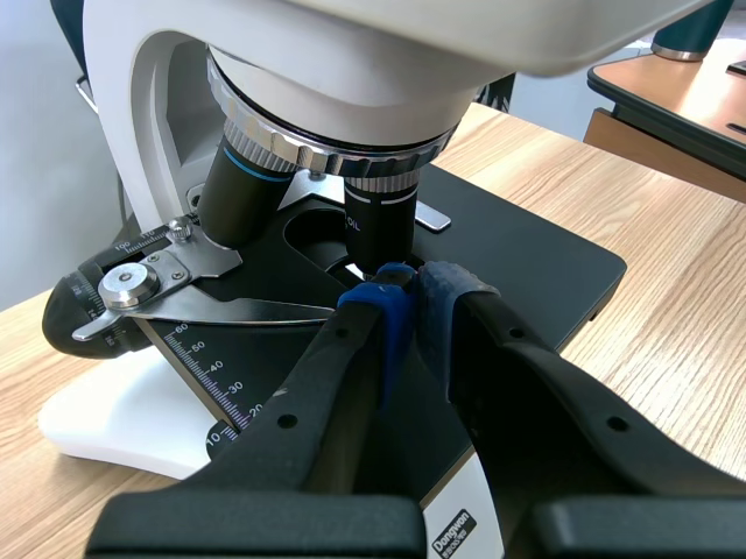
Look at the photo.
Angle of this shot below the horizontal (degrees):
44
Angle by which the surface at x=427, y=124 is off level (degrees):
67
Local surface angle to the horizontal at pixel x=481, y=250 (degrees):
2
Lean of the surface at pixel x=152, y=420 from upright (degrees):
58
